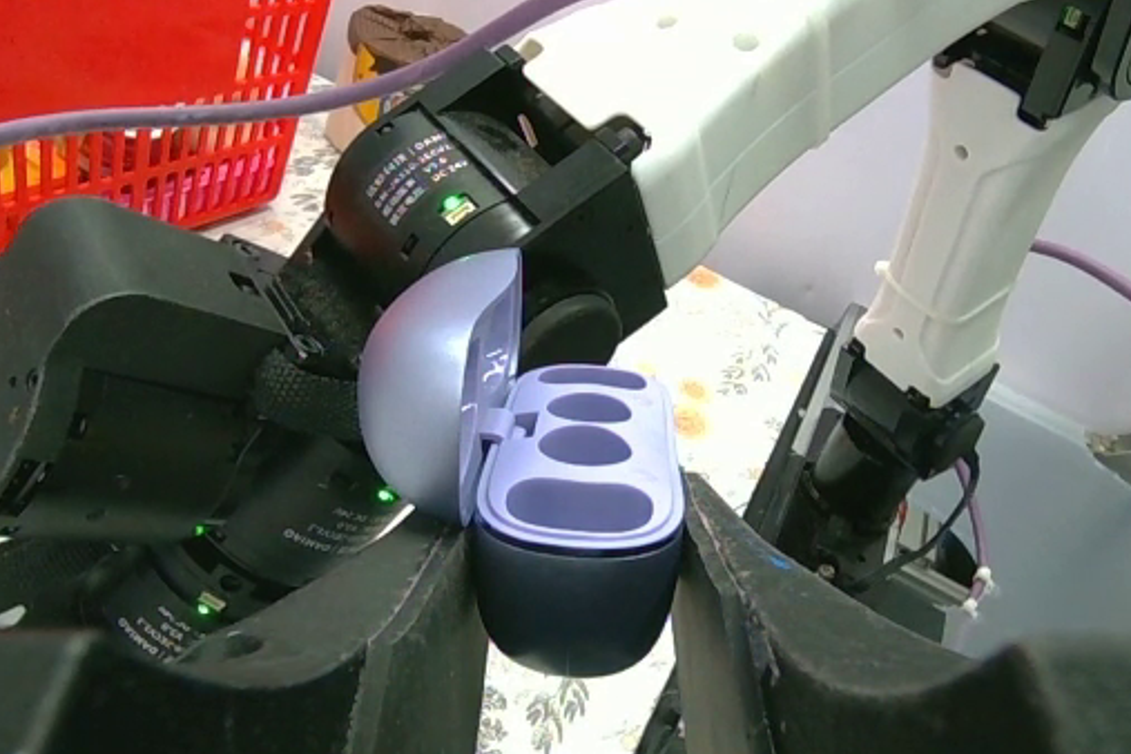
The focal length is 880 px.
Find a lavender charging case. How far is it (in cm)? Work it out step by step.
Location: (549, 462)
Opposite edges: (420, 279), (659, 634)
Span in pixels = sqrt((659 - 420)^2 + (634 - 279)^2) = 428 px
Physical span: about 5.6 cm
Distance = focal length * physical span / span in pixels = 880 * 5.6 / 428 = 11.5 cm
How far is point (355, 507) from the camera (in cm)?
22.4
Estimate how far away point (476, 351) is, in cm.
11.1
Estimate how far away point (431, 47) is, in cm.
72.7
